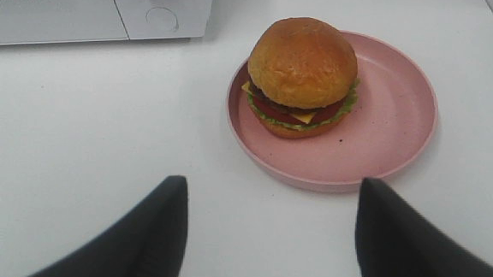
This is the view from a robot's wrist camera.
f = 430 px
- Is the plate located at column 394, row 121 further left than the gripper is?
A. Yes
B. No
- B. No
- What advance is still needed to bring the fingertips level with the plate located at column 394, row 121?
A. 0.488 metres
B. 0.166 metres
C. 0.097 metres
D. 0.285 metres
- D. 0.285 metres
